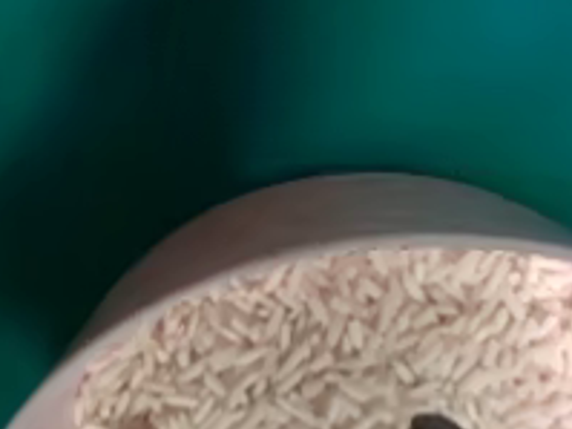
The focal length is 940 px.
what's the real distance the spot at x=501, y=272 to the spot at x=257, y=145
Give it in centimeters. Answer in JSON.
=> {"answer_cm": 4.3}
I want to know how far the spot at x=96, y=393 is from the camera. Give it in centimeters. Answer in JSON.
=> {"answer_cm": 15.6}
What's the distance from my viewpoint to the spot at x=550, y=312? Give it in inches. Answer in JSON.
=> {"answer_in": 6.2}
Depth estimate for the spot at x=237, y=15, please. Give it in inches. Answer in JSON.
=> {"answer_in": 5.6}
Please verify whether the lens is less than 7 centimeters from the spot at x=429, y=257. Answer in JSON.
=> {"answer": false}
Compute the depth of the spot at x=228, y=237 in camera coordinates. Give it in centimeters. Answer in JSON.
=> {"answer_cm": 14.1}
